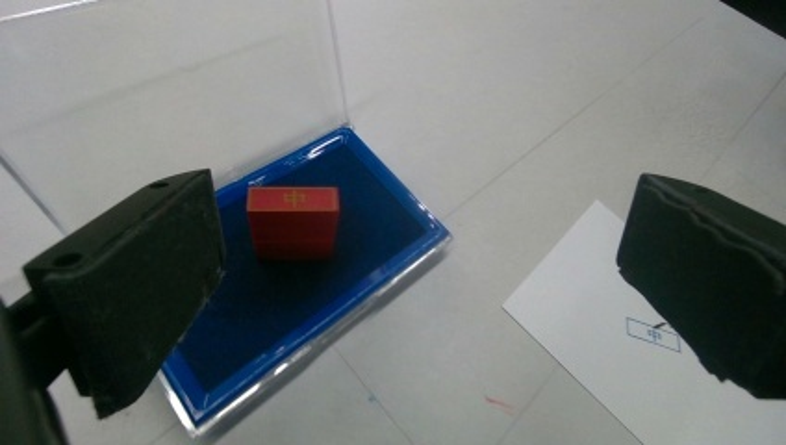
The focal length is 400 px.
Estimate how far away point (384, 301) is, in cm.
19.2
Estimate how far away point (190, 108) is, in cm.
22.8
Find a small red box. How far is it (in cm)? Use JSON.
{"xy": [291, 221], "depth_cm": 14.9}
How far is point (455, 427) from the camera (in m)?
0.170
